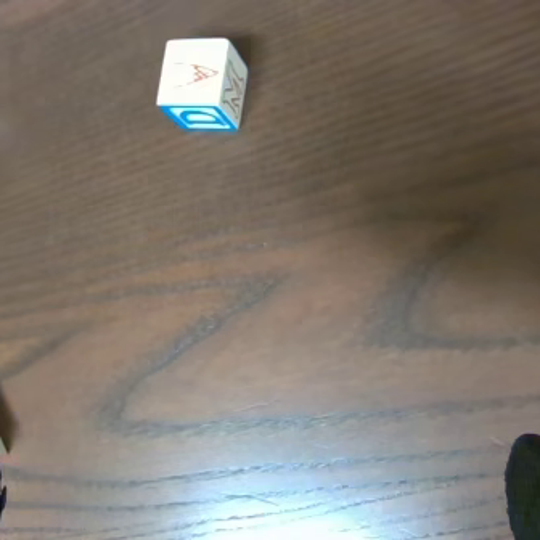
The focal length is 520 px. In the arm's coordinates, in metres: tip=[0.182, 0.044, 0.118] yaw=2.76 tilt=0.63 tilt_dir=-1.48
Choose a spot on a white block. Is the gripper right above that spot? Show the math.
White block: at (203, 87)
Where the gripper would land: (347, 407)
Gap right in the image ≈ -0.054 m
Gap up in the image ≈ 0.135 m
Image right, in the arm's axes = (cos(yaw), sin(yaw)) = (cos(2.76), sin(2.76)) = (-0.928, 0.372)
Image up, in the arm's axes = (-sin(yaw), cos(yaw)) = (-0.372, -0.928)
Move = gap right * image right + gap up * image up = -0.054 * (-0.928, 0.372) + 0.135 * (-0.372, -0.928) = (0.000, -0.145) m
New position = tip + move = (0.182, 0.044) + (0.000, -0.145) = (0.182, -0.101) m
Length of the move = sqrt(0.000^2 + (-0.145)^2) = 0.145 m
Lined up (within 0.02 m)? 0.145 >= 0.02, so no
